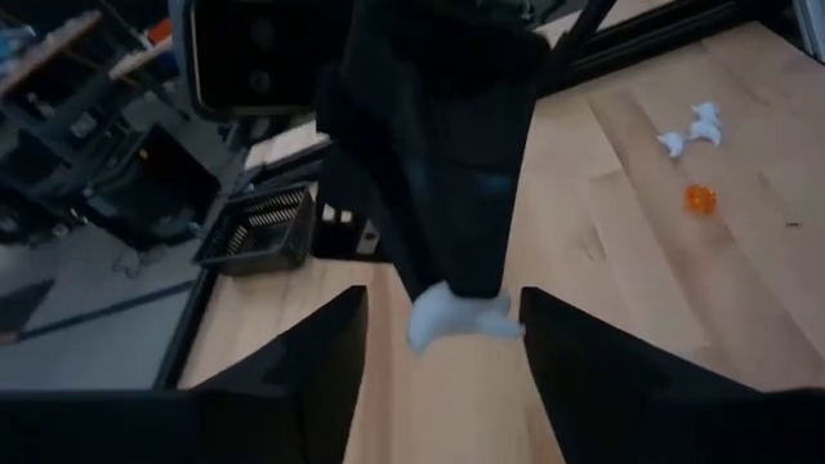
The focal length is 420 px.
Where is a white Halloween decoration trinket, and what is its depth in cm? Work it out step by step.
Pixel: (459, 317)
Edges: (410, 320), (510, 306)
Span in the image = sqrt((510 - 410)**2 + (320 - 306)**2) = 101 px
Real span ~ 2.4 cm
Depth = focal length * real span / span in the image = 420 * 2.4 / 101 = 10.0 cm
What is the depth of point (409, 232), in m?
0.114
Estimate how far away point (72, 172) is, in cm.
267.5
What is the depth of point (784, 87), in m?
0.395
